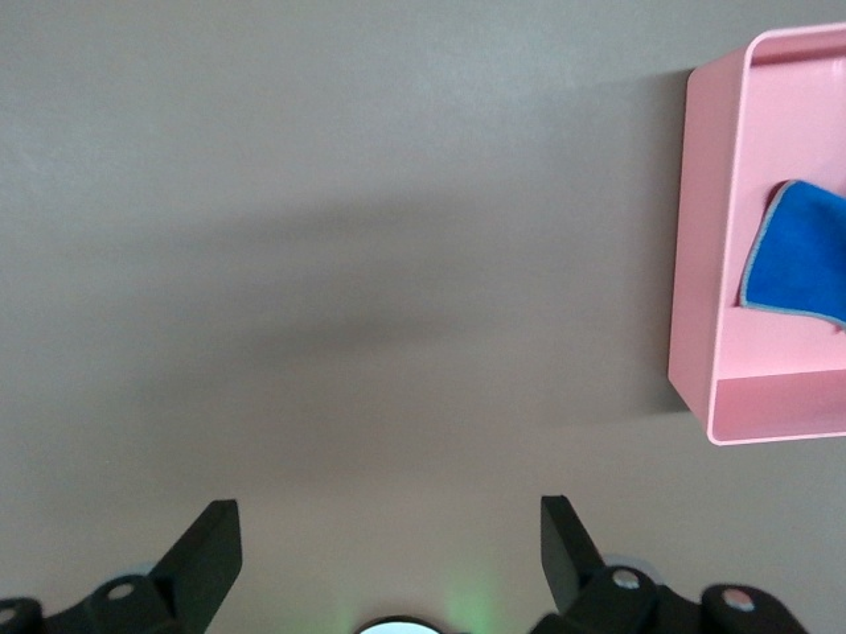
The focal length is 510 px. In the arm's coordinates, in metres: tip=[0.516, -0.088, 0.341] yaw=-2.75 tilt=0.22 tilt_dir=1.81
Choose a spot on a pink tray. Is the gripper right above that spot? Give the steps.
Pink tray: at (702, 263)
Spot straight below the gripper: (422, 264)
Error right in the picture ≈ 0.238 m
Error up in the picture ≈ 0.011 m
Picture right, in the arm's axes = (cos(yaw), sin(yaw)) = (cos(-2.75), sin(-2.75)) = (-0.924, -0.382)
Picture up, in the arm's axes = (-sin(yaw), cos(yaw)) = (0.382, -0.924)
Move = error right × picture right + error up × picture up = 0.238 × (-0.924, -0.382) + 0.011 × (0.382, -0.924) = (-0.216, -0.101) m
New position = tip + move = (0.516, -0.088) + (-0.216, -0.101) = (0.300, -0.189) m
Length of the move = √((-0.216)² + (-0.101)²) = 0.238 m
Lined up (within 0.02 m)? 0.238 ≥ 0.02, so no
